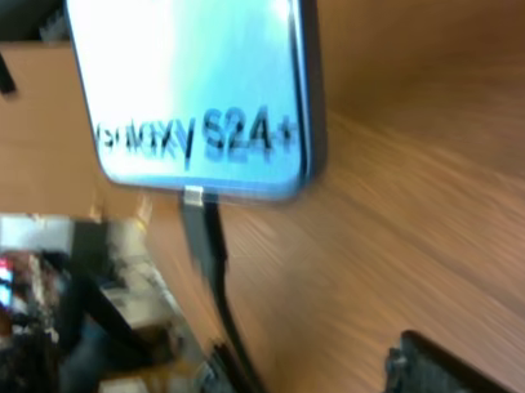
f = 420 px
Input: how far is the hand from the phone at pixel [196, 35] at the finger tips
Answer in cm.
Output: 6.9 cm
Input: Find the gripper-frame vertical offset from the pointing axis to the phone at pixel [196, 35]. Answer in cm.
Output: 6.6 cm up
